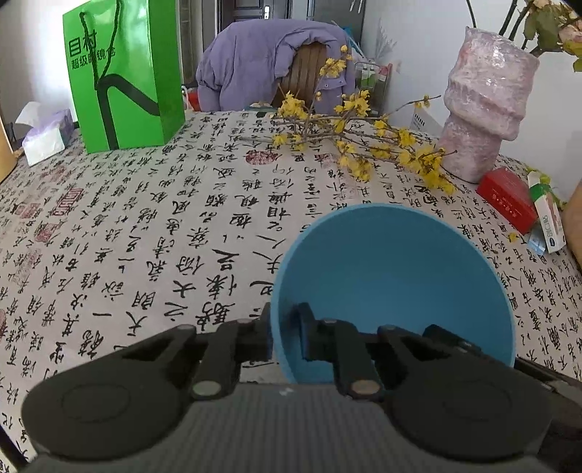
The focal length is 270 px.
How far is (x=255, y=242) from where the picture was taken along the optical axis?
256mm

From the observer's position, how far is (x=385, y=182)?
0.340 m

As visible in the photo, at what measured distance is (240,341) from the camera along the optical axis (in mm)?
94

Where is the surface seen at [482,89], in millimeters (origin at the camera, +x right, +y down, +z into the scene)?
(271, -212, 259)

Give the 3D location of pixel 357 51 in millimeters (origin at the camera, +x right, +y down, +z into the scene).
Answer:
(544, -1477, 1687)

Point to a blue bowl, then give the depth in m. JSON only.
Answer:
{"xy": [392, 284], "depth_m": 0.195}

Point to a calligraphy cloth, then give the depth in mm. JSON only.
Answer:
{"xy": [145, 226], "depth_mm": 263}

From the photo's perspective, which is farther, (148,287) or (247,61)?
(247,61)

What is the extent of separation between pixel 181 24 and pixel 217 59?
2714 millimetres

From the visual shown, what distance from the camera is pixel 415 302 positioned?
0.190m

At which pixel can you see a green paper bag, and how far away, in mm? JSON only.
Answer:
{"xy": [124, 76], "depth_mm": 296}

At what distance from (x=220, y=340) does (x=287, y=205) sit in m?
0.223

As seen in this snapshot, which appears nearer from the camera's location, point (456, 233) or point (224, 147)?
point (456, 233)

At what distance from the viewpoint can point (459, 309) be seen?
165mm

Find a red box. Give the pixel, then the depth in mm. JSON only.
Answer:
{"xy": [507, 198], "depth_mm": 302}

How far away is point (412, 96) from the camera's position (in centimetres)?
125.8

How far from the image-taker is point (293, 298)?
15.2cm

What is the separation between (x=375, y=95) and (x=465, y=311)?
75.97 inches

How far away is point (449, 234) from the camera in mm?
167

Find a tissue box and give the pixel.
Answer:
(44, 134)

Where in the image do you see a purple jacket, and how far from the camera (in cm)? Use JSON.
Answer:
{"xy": [269, 58], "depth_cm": 83.8}

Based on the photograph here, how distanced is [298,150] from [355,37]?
273.4 centimetres

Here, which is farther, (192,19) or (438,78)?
(192,19)
